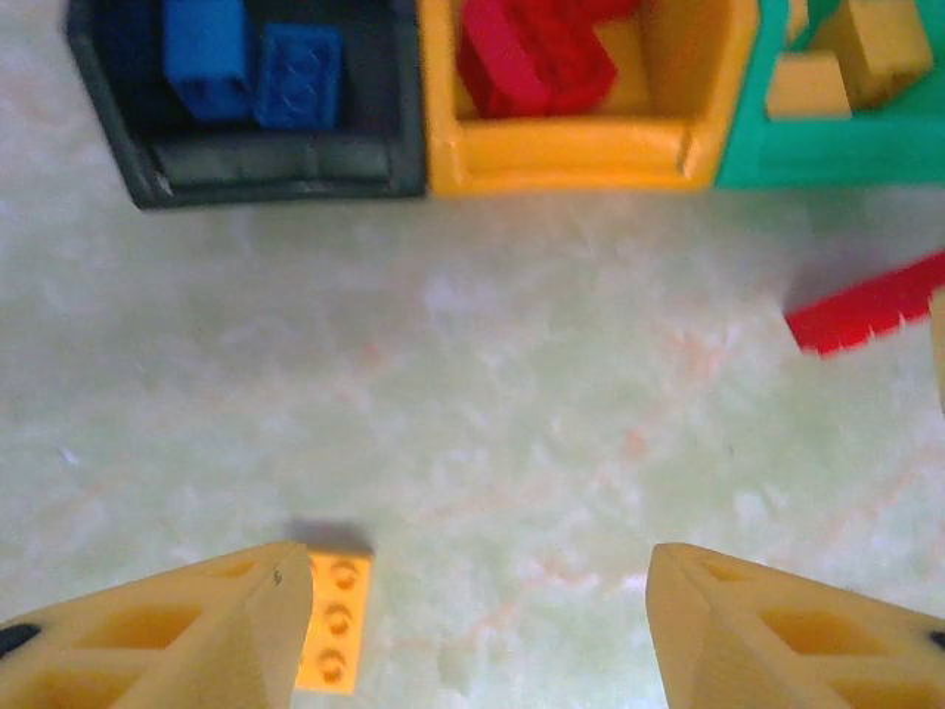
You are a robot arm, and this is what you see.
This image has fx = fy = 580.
**Question:** If something were placed exactly halfway between the yellow brick at (805, 89) and the blue brick at (300, 74), would it appear to the right of the yellow brick at (805, 89)?
**Answer:** no

**Question:** If you flipped this picture across its vertical axis, on which side of the blue brick at (300, 74) would the yellow brick at (805, 89) be: right or left?
**Answer:** left

